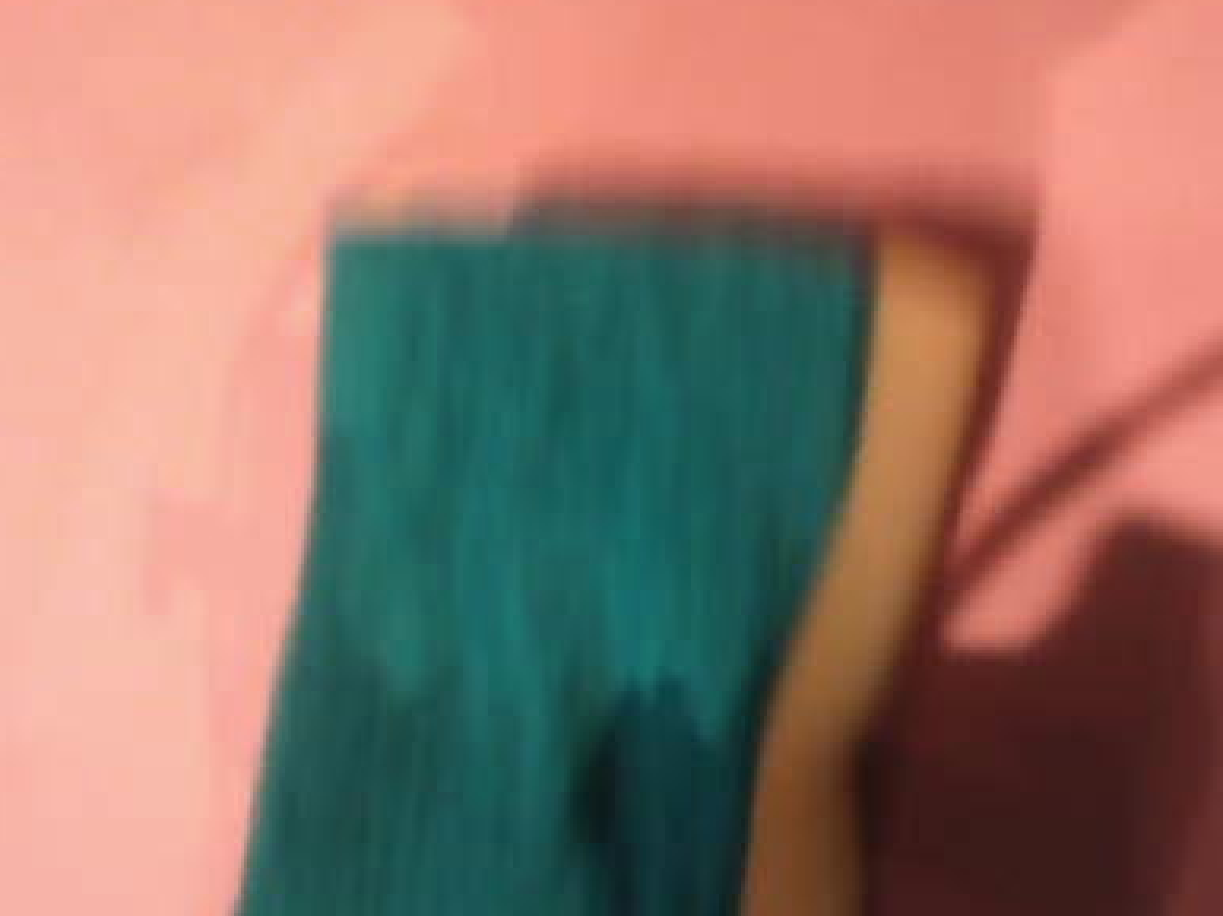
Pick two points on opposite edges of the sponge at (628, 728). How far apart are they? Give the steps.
Physical span: about 6.8 cm
Endpoints: (281, 673), (850, 764)
Apparent span = sqrt((850 - 281)^2 + (764 - 673)^2) = 576 px
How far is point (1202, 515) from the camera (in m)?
0.14
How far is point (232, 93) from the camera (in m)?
0.23
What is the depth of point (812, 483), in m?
0.14
